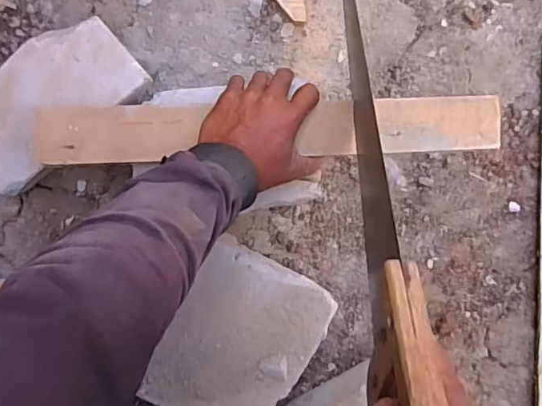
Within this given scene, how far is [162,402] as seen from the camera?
1.892ft

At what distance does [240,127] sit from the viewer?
49.0 cm

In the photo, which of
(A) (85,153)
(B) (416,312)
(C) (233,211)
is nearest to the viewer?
(B) (416,312)

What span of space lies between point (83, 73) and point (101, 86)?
2.2 centimetres

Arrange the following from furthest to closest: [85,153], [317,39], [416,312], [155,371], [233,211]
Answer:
1. [317,39]
2. [155,371]
3. [85,153]
4. [233,211]
5. [416,312]

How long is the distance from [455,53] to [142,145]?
1.287 ft

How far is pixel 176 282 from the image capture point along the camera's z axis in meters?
0.346

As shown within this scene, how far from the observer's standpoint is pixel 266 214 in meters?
0.655

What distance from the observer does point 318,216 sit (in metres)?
0.668

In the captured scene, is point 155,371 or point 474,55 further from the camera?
point 474,55

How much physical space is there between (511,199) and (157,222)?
49.0 centimetres

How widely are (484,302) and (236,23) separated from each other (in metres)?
0.464

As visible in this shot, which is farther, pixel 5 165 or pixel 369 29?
pixel 369 29

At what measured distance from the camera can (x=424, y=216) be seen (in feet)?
2.190

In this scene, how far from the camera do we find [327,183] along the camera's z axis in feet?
2.181

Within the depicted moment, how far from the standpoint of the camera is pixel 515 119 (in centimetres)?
66.1

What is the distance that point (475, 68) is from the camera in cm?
65.1

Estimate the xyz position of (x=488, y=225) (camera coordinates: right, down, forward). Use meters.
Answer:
(0.273, 0.029, 0.670)

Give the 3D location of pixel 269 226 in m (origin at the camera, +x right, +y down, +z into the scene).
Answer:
(-0.002, 0.029, 0.656)

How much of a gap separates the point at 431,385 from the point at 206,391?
1.018ft

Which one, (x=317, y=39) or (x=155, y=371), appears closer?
(x=155, y=371)

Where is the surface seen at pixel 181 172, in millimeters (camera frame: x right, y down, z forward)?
(-71, -24, 419)

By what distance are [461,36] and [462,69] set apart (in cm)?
3.9
